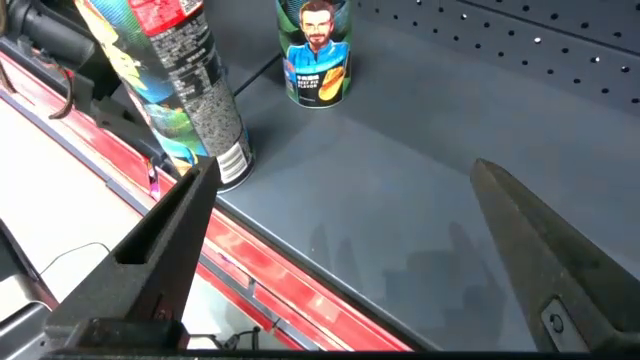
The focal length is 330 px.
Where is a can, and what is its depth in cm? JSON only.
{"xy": [314, 20], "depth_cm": 24.0}
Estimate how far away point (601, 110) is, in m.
0.31
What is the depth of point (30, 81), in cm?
37.9
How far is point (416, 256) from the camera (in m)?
0.24
